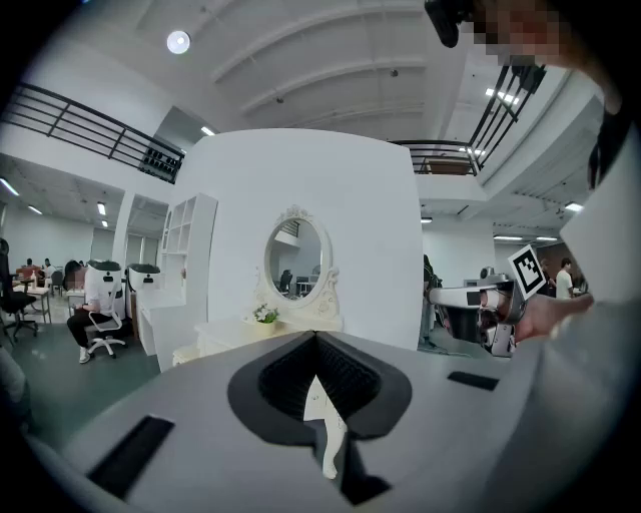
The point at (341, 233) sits 0.98 m from the camera.
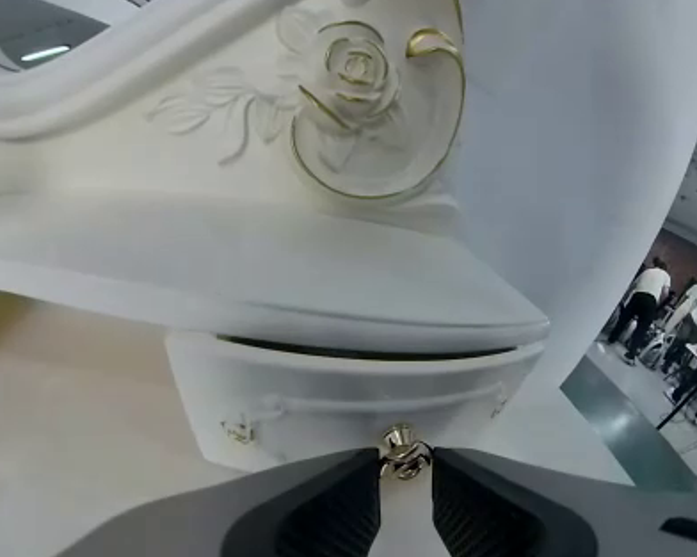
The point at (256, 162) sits 0.18 m from the camera.
